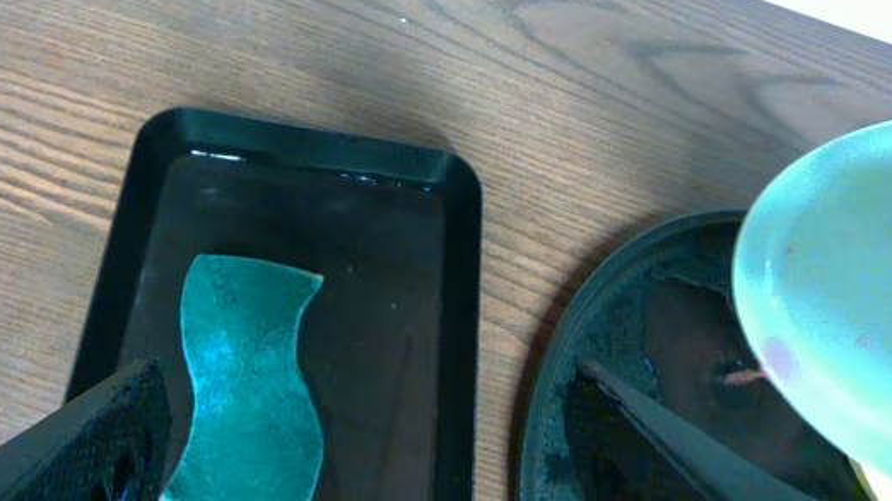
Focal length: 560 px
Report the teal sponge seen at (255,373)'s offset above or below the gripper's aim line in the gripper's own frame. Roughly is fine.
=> You'd move 12 cm down.
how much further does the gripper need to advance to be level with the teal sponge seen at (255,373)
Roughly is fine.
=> Around 13 cm forward.
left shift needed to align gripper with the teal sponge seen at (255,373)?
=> Yes.
